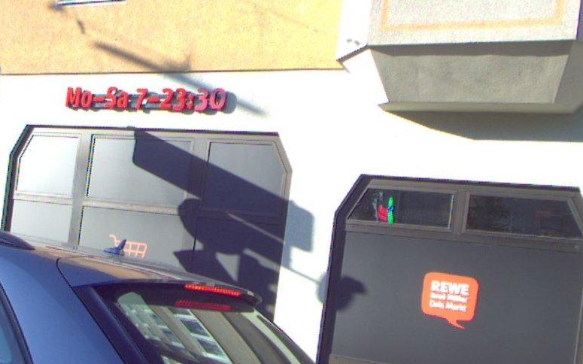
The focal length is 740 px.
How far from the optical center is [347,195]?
973 cm

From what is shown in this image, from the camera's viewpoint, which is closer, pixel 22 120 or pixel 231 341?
pixel 231 341

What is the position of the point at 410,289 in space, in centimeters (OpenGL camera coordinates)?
(141, -127, -933)

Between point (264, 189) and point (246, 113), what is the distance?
1.06m

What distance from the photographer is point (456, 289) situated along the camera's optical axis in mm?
9130

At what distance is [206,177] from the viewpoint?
10.5 meters

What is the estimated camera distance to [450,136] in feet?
30.8

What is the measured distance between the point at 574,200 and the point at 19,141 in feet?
26.7

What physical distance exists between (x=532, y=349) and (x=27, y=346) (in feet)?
22.6

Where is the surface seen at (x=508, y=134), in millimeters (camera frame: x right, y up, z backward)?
(2440, 496, -9189)

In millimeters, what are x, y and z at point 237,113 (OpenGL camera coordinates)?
(-781, 904, -10418)

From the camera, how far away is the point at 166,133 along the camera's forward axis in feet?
35.6

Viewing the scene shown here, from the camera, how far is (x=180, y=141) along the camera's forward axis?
10.7 m

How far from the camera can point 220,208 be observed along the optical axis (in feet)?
34.0

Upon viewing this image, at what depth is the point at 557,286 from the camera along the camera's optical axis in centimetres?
881

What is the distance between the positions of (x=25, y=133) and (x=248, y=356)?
10210 mm

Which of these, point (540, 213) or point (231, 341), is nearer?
point (231, 341)

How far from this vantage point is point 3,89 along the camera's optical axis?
1204 cm

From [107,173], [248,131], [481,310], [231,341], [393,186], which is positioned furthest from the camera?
[107,173]

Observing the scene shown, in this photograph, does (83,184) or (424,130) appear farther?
(83,184)

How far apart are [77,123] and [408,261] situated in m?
5.46

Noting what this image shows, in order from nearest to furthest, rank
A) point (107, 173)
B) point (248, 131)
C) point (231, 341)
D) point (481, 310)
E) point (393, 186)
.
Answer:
point (231, 341)
point (481, 310)
point (393, 186)
point (248, 131)
point (107, 173)

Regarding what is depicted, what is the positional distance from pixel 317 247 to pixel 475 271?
1921mm
